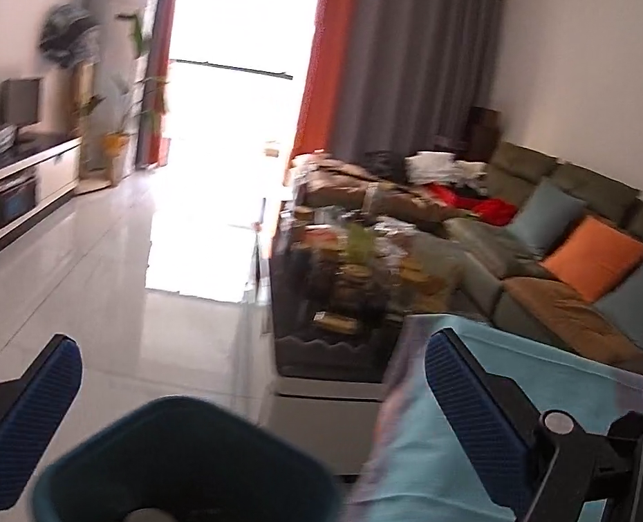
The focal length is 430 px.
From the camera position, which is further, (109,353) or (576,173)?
(576,173)

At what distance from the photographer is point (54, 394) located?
84mm

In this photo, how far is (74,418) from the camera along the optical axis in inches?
39.30

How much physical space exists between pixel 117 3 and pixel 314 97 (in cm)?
185.6

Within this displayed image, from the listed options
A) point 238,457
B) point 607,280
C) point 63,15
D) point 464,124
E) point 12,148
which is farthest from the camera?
point 464,124

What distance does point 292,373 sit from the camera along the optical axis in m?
0.84

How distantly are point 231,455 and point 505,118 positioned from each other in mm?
3866

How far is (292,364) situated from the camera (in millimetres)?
872

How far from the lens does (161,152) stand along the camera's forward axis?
3.56 m

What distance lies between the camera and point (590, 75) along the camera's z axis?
7.694 ft

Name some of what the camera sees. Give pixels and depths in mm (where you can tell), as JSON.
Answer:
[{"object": "light blue cloth", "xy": [449, 515], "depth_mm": 236}, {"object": "green sofa", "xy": [629, 266]}, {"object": "cluttered dark coffee table", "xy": [352, 273], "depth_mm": 1141}]

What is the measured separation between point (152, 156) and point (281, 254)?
8.570ft

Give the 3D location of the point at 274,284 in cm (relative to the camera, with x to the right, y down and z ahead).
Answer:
(-13.6, 6.8, 122.6)

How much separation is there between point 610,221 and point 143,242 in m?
2.57

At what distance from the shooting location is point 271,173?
13.109ft

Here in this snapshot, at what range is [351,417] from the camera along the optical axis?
90.0cm

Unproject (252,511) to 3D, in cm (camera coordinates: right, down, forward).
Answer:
(-5.5, 23.8, 34.7)

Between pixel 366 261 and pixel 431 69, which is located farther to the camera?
pixel 431 69
